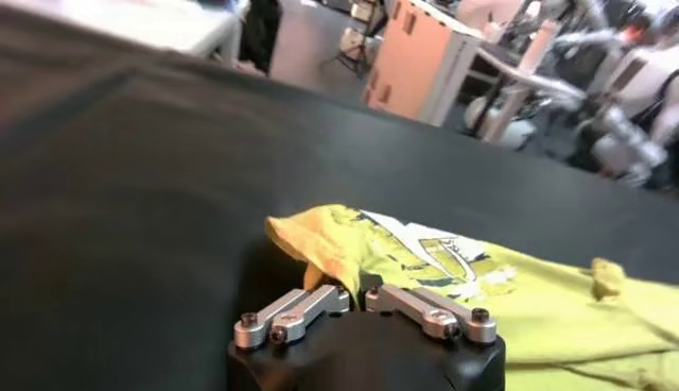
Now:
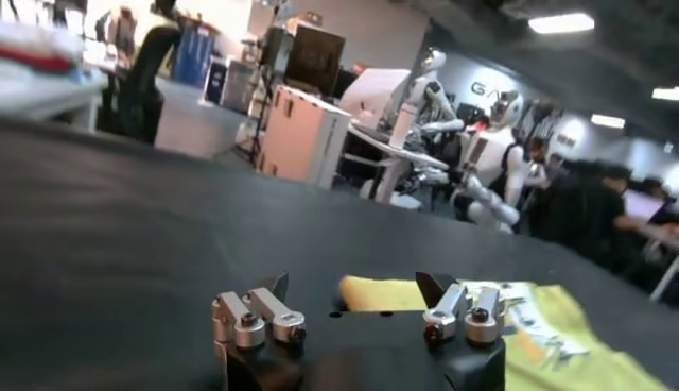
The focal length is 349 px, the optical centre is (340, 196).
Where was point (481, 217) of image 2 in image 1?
[611, 152]
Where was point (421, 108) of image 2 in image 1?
[560, 14]
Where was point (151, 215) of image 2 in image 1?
[333, 170]
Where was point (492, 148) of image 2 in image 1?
[650, 73]
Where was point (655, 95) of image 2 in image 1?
out of view
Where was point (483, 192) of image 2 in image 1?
[622, 129]
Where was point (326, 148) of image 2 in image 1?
[449, 74]
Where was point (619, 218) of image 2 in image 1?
out of view
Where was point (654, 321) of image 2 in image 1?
out of view
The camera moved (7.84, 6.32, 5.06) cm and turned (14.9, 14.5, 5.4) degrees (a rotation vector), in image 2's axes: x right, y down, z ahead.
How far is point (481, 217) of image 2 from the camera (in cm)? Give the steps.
In image 1: (611, 152)
Lens distortion: small
Corrected for the turn = (611, 152) rotated by (-14.9, -14.5, -5.4) degrees = (489, 225)
Shift in x = 489 − 481 = 8 px, too small to triangulate
Estimated depth ≈ 207.9 cm
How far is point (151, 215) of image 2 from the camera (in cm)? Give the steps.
In image 1: (333, 170)
Lens distortion: small
Corrected for the turn = (333, 170) rotated by (-14.9, -14.5, -5.4) degrees = (243, 268)
Shift in x = 243 − 151 = 92 px
Pixels from centre = 243 − 340 = -97 px
Depth = (focal length × move right − pixels from centre × move ahead) / shift = (349 × 7.84 − (-97) × 5.06) / 92 = (2736.16 − (-490.82)) / 92 = 3226.98 / 92 = 35.1 cm
